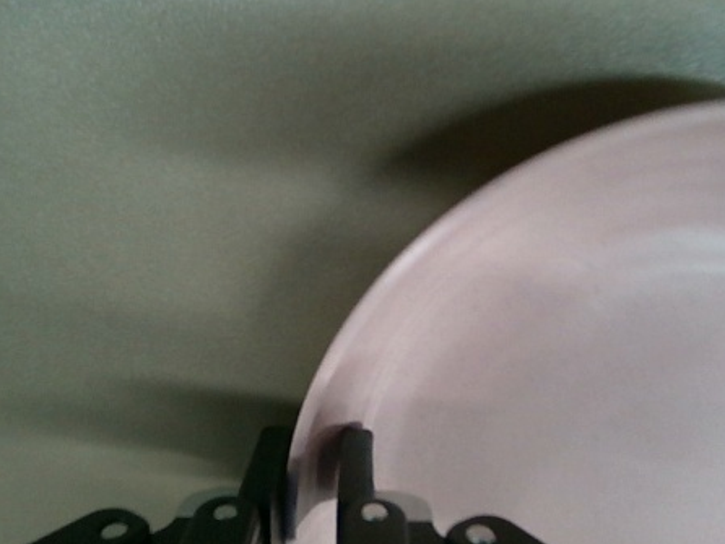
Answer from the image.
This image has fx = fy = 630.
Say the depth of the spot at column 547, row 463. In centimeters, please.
The spot at column 547, row 463 sits about 16.6 cm away.
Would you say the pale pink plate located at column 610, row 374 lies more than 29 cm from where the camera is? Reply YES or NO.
NO
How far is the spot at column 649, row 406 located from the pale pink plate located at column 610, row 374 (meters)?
About 0.014 m apart.
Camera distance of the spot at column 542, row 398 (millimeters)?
Roughly 159 mm from the viewpoint.
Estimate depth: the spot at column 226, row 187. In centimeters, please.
Roughly 13.8 cm from the viewpoint.
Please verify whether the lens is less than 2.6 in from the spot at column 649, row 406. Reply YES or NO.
NO
